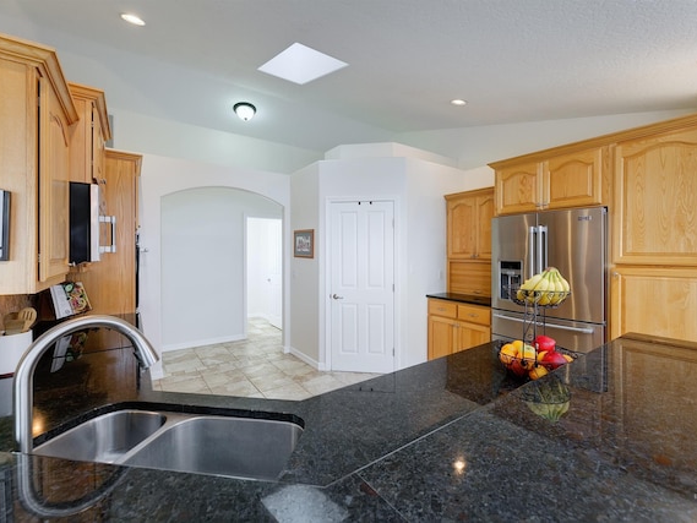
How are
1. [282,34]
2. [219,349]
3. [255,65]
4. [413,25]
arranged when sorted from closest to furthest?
1. [413,25]
2. [282,34]
3. [255,65]
4. [219,349]

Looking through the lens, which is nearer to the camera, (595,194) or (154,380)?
(595,194)

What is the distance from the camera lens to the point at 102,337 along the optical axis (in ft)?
7.20

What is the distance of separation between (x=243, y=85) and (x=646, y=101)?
12.7 ft

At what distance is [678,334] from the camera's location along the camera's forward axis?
2290 millimetres

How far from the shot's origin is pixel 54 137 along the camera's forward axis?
1.25 m

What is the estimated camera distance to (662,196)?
2.33 m

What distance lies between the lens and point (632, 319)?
2464 millimetres

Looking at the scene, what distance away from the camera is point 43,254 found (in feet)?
3.55

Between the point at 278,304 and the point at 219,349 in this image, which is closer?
the point at 219,349

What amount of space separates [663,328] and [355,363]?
2.81 m

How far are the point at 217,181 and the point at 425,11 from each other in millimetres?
3071

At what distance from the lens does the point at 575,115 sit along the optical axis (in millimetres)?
3408

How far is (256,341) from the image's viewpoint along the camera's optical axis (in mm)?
5591

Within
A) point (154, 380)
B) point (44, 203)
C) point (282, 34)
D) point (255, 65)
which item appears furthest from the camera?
point (154, 380)

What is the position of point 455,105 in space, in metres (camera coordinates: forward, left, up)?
(3.53, -1.10, 1.59)

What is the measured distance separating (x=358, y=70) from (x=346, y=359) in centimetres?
300

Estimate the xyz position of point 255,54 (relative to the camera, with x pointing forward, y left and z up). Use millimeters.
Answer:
(3048, 800, 1790)

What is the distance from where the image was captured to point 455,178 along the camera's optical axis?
14.3ft

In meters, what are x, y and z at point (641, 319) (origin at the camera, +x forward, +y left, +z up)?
(2.43, -2.11, -0.42)

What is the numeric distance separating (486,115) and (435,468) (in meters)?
3.95

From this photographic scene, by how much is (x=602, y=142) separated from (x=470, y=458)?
2.98 metres
